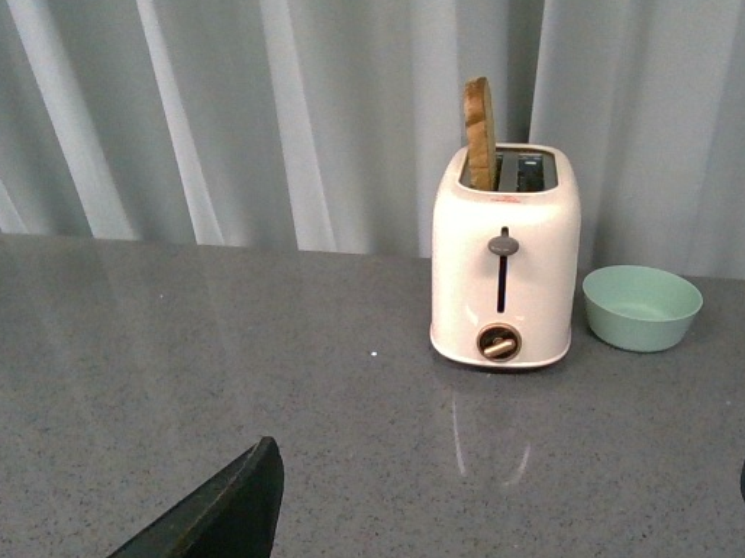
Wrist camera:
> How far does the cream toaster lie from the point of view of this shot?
17.7 inches
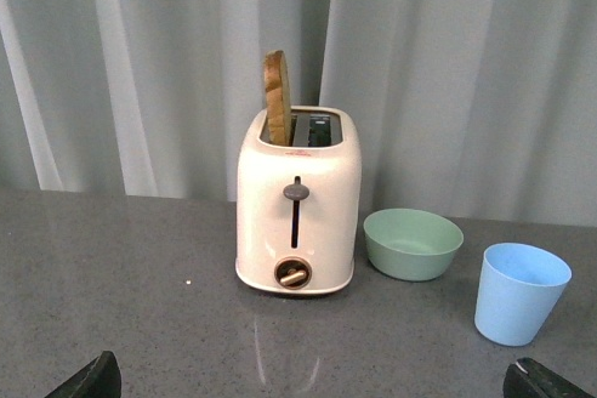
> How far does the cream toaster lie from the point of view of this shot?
17.6 inches
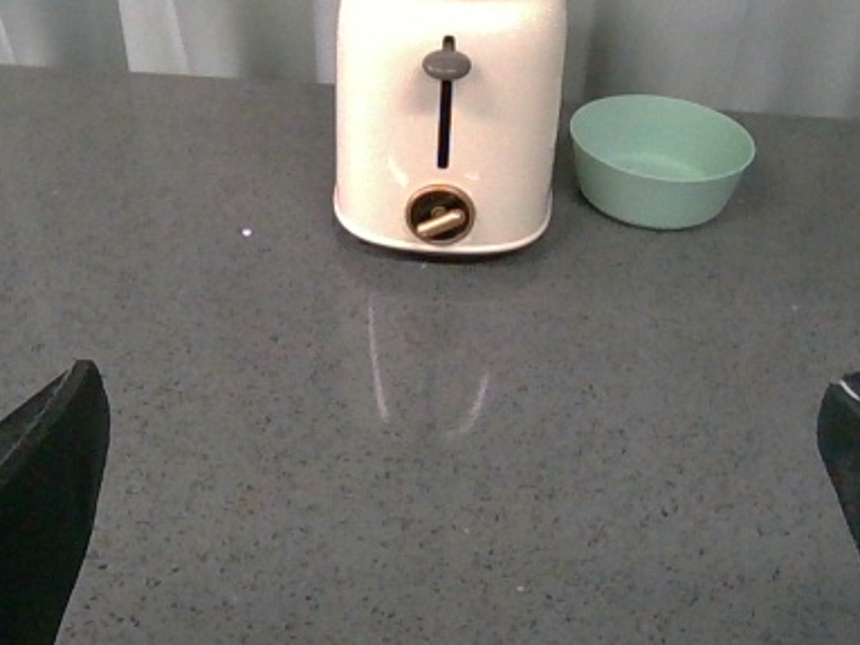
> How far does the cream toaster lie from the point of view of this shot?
17.7 inches
